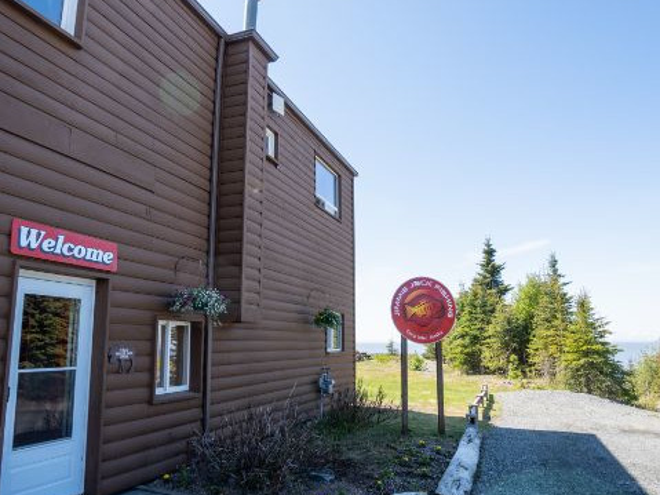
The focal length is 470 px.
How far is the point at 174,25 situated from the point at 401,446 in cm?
744

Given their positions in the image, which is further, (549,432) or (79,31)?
(549,432)

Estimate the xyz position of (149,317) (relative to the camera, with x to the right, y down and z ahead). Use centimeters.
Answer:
(-222, 86, 569)

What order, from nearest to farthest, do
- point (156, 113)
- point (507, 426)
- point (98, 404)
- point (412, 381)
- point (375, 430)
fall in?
1. point (98, 404)
2. point (156, 113)
3. point (375, 430)
4. point (507, 426)
5. point (412, 381)

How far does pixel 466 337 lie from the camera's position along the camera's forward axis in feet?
111

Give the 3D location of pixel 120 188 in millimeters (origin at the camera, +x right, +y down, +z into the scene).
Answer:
(-2433, -682, 5393)

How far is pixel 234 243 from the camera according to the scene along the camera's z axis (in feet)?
23.1

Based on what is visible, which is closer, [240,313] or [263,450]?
[263,450]

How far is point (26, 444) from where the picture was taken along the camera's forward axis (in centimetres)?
433

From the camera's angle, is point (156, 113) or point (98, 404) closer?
point (98, 404)

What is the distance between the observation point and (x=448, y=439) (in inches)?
352

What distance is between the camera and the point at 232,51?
7.70 metres

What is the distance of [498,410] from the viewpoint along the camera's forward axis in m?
14.6

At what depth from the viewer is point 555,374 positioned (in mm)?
28415

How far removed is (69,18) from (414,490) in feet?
21.7

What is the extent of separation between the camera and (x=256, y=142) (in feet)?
25.2

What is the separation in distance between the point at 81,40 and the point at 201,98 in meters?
2.23

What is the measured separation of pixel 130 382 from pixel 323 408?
6.20 metres

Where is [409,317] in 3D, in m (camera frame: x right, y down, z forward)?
(1.62, 1.46, 9.87)

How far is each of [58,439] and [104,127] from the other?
3.35 m

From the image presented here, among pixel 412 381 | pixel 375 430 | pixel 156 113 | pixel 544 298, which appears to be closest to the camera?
pixel 156 113

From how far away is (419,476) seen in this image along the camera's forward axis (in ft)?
20.7

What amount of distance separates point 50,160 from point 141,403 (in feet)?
9.50
